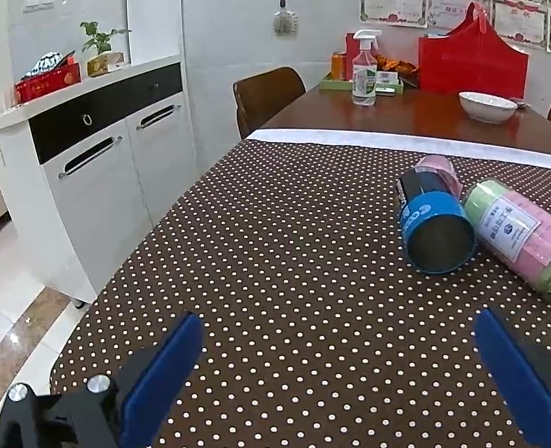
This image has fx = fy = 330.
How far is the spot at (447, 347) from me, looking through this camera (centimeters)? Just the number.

21.7

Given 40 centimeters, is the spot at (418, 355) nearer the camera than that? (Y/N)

Y

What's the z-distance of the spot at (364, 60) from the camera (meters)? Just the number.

0.810

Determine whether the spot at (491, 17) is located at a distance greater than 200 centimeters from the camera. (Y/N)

N

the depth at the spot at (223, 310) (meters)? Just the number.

0.279

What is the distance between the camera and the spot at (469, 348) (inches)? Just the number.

8.3

